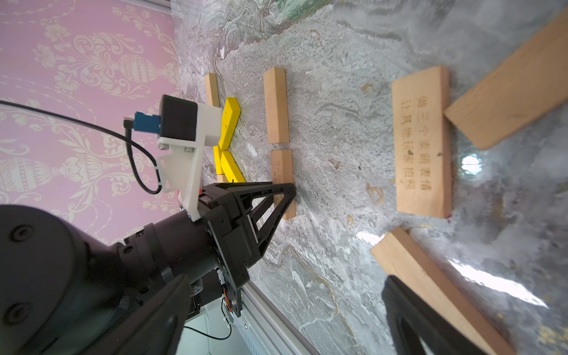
[INFO] tip-to-wooden block seen at (501,101) offset (metres; positive means left and down and forward): (-0.092, -0.076, 0.027)
